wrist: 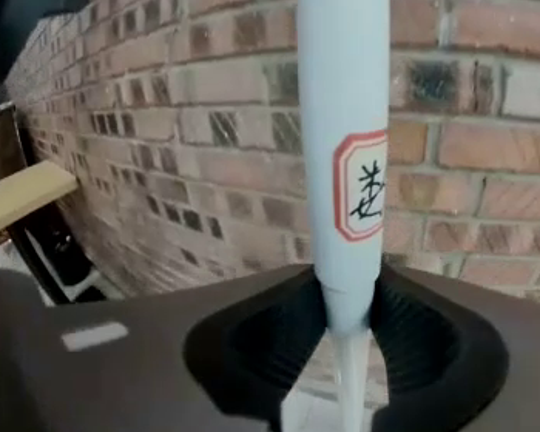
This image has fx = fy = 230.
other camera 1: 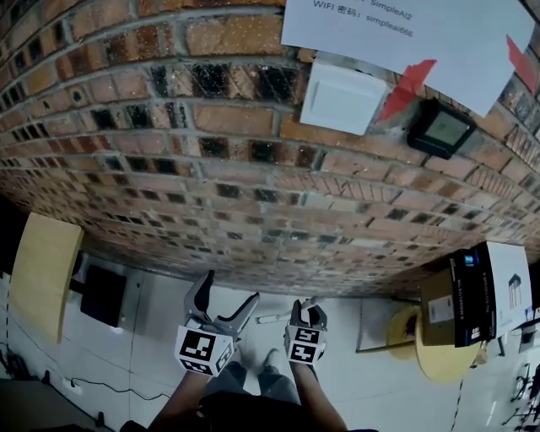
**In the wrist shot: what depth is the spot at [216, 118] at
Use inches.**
12.1

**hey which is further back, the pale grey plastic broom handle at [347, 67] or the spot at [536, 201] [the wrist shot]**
spot at [536, 201]

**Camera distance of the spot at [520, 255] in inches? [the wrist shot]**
7.5

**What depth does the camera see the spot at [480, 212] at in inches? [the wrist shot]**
7.6

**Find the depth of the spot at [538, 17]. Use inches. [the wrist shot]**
2.4

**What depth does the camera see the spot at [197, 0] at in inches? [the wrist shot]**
9.0

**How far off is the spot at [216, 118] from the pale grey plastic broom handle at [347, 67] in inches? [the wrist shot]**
11.5

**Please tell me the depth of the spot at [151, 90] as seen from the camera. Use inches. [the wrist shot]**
13.8

